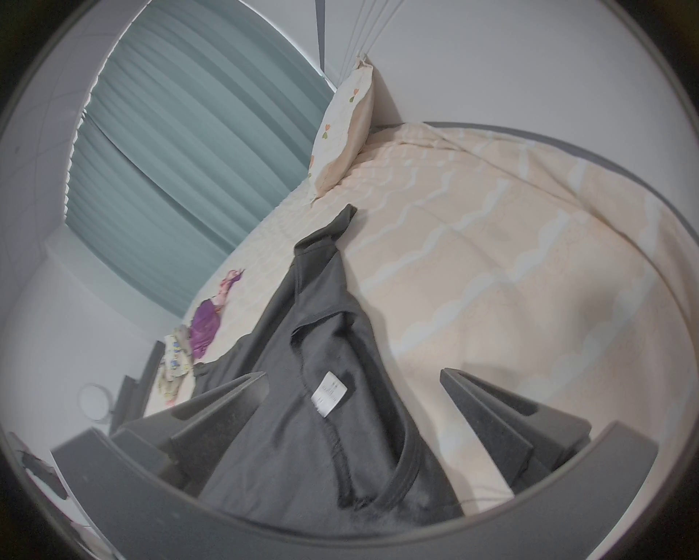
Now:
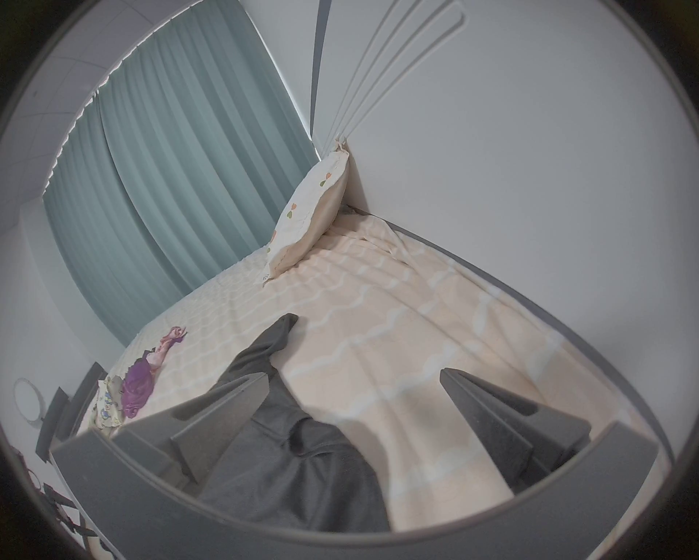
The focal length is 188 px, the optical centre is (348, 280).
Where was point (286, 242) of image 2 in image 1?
[327, 161]
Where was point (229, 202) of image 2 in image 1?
[255, 156]
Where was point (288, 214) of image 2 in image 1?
[324, 136]
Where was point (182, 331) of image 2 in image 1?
[238, 271]
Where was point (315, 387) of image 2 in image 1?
[387, 243]
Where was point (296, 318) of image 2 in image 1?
[355, 209]
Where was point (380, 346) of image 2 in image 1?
[441, 201]
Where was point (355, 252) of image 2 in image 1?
[397, 155]
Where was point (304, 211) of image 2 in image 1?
[339, 128]
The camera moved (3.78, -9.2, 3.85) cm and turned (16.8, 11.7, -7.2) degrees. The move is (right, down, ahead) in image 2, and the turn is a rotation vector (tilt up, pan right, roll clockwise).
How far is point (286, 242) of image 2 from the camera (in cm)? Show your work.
Same point in image 1: (327, 161)
Lens distortion: too large to triangulate
Depth by eye ≈ 48.8 cm
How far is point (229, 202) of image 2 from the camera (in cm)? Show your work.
Same point in image 1: (255, 156)
Lens distortion: too large to triangulate
Depth by eye ≈ 122.4 cm
